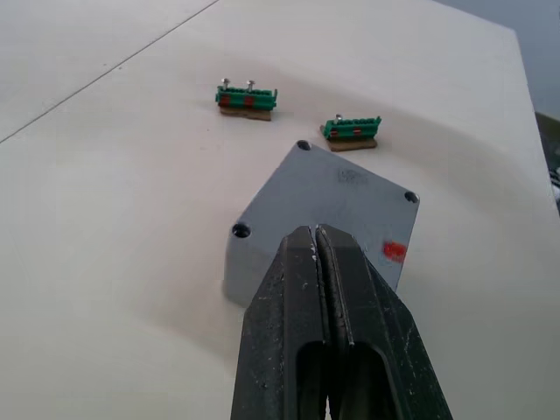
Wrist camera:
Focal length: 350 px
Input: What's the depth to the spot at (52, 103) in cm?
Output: 23.9 cm.
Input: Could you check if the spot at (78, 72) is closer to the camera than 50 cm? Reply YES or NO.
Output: YES.
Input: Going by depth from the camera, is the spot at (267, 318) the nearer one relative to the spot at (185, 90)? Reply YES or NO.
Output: YES.
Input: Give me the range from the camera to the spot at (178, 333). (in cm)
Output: 15.9 cm.
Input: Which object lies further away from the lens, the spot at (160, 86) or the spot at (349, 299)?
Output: The spot at (160, 86).
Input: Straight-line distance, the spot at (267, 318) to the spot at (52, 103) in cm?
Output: 25.5 cm.
